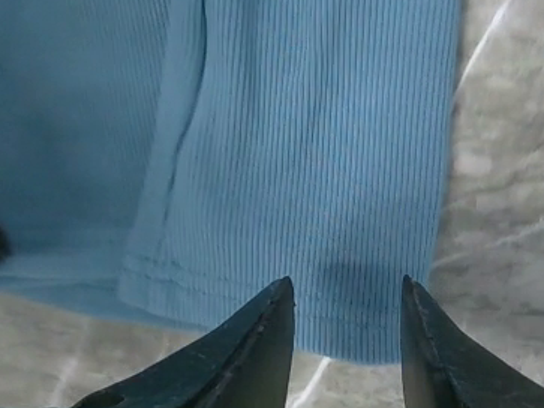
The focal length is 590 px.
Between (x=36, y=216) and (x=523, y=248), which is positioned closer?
(x=523, y=248)

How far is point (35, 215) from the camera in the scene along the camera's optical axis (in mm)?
209

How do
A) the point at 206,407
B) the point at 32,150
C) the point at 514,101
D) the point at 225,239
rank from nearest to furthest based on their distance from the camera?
the point at 206,407 < the point at 514,101 < the point at 225,239 < the point at 32,150

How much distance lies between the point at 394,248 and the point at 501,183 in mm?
35

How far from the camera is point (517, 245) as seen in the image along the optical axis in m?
0.159

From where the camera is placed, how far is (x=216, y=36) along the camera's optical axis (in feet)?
0.567

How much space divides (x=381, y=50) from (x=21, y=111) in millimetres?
120

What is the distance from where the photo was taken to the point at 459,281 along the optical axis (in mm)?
168

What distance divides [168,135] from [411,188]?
0.076 metres

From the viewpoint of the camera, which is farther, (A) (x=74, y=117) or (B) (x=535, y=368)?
(A) (x=74, y=117)

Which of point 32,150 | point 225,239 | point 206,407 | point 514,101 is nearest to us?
point 206,407

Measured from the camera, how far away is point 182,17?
0.175m

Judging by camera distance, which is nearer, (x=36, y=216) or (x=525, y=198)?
(x=525, y=198)

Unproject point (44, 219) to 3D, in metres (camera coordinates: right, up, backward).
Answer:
(-0.074, -0.005, -0.209)

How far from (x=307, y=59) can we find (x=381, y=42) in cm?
2.1

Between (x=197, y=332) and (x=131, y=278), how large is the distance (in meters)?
0.029

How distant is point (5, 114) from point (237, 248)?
91 mm

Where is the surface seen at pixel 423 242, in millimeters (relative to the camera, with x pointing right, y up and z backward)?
(43, -11, -165)

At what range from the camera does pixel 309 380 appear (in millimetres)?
195

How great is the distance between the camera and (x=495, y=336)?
16.8 centimetres

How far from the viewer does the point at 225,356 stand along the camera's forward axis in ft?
0.319

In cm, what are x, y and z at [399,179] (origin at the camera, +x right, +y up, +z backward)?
(3.6, 0.7, -16.3)

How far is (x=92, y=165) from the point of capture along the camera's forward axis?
0.200m
